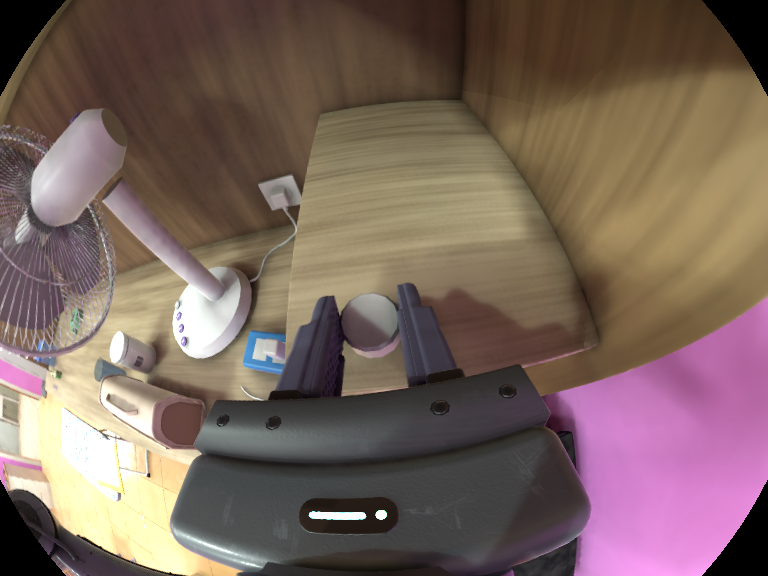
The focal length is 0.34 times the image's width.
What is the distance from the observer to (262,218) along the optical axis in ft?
1.90

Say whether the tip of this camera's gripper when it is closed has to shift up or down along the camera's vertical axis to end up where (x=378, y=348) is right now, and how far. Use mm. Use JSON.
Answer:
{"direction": "down", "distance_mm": 19}

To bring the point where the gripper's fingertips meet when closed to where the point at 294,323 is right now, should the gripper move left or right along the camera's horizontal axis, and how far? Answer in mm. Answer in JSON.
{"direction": "left", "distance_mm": 61}

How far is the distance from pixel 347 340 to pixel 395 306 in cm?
3.3

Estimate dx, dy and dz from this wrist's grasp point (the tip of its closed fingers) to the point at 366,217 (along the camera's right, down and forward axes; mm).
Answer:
(-8, -79, 82)

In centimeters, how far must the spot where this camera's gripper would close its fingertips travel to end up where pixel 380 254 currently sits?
7.4

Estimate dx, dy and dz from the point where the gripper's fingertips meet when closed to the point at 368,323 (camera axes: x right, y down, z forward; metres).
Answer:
(0.000, 0.006, -0.011)

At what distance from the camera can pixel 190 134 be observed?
33.6 centimetres

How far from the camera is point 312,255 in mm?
220

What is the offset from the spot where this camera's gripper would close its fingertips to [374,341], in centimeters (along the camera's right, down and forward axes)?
(0.4, 1.6, -1.6)

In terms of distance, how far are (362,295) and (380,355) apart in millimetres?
37

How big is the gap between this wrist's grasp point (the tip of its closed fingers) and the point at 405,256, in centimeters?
7.4

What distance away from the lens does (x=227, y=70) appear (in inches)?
10.09

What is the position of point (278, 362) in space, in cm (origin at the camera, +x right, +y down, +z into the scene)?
(-18.6, 13.2, 41.8)

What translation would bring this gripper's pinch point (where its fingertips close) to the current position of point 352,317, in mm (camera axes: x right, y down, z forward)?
(-9, 3, -8)

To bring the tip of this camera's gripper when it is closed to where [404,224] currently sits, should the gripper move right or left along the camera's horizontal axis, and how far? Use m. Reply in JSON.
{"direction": "right", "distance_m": 0.027}

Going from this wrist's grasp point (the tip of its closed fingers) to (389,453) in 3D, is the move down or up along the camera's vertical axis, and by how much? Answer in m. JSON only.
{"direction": "down", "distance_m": 0.022}

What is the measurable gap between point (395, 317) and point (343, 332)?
3.0cm

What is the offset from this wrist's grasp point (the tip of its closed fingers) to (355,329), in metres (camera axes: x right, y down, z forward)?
(-0.007, 0.010, -0.012)

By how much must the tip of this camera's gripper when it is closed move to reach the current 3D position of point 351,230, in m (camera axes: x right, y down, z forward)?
(-0.021, -0.065, 0.077)
